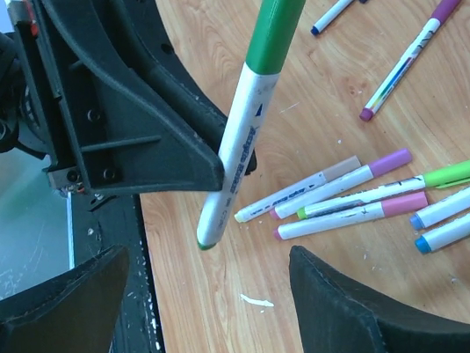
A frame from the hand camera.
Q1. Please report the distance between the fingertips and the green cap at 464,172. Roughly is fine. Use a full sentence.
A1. The Euclidean distance from the gripper fingertips to the green cap at 464,172 is 204 mm.

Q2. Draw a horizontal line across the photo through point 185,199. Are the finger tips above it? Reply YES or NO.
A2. NO.

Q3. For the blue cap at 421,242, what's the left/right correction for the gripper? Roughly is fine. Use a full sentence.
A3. The side-to-side move that centers the gripper on the blue cap at 421,242 is 147 mm to the right.

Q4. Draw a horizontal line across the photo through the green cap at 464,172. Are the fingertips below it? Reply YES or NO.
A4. YES.

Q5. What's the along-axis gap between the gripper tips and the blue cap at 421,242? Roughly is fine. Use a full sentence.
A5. Along the gripper's pointing direction, the blue cap at 421,242 lies ahead of the fingertips by 56 mm.

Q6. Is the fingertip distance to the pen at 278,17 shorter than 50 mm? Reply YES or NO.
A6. NO

